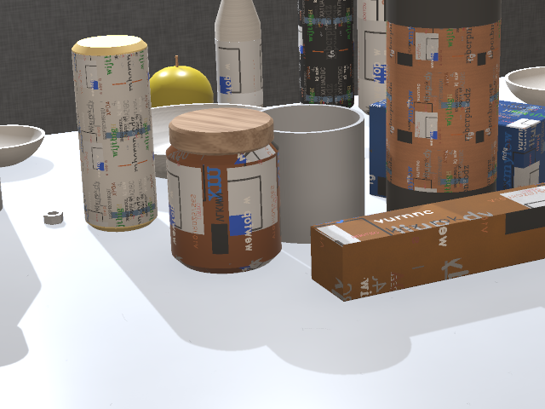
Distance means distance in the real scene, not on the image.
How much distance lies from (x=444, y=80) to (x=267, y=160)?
126mm

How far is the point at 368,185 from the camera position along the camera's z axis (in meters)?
0.996

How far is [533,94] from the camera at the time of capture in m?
1.178

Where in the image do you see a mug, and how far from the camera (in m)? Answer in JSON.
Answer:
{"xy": [318, 166], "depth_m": 0.856}

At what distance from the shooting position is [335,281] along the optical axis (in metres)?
0.776

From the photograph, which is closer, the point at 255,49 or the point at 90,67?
the point at 90,67

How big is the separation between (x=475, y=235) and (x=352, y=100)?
0.448m

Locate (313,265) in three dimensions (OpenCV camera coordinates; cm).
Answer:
(2.6, 3.9, 80.1)

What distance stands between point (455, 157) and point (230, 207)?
0.507ft

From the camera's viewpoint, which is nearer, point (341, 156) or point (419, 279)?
point (419, 279)

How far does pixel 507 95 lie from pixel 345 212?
0.452m

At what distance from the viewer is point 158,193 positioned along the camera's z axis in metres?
0.991

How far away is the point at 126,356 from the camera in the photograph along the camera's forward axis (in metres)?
0.706

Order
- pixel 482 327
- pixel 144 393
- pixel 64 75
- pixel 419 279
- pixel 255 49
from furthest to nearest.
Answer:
pixel 64 75 → pixel 255 49 → pixel 419 279 → pixel 482 327 → pixel 144 393

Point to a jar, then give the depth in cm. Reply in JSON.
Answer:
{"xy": [224, 190], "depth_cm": 79.8}

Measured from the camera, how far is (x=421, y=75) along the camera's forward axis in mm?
822

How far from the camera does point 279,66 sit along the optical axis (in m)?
4.099

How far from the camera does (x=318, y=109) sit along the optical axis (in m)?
0.923

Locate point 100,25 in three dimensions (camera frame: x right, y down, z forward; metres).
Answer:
(-0.517, -0.540, 3.809)
